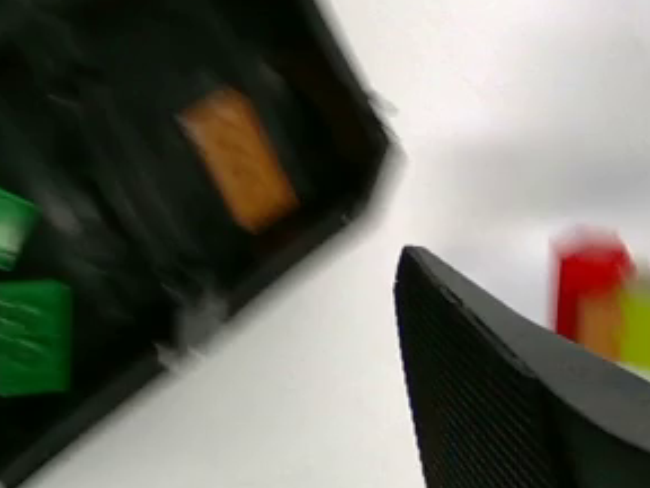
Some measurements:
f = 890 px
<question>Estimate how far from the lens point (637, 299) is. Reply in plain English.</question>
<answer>Point (637, 299) lies at roughly 38.1 cm from the camera.</answer>
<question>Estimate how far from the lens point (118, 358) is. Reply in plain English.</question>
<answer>Point (118, 358) lies at roughly 40.1 cm from the camera.</answer>
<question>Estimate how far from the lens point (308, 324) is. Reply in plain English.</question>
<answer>Point (308, 324) lies at roughly 49.0 cm from the camera.</answer>
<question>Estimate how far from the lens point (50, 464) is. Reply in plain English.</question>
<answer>Point (50, 464) lies at roughly 37.8 cm from the camera.</answer>
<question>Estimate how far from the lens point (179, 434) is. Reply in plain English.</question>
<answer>Point (179, 434) lies at roughly 45.3 cm from the camera.</answer>
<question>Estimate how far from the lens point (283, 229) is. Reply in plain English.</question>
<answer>Point (283, 229) lies at roughly 45.1 cm from the camera.</answer>
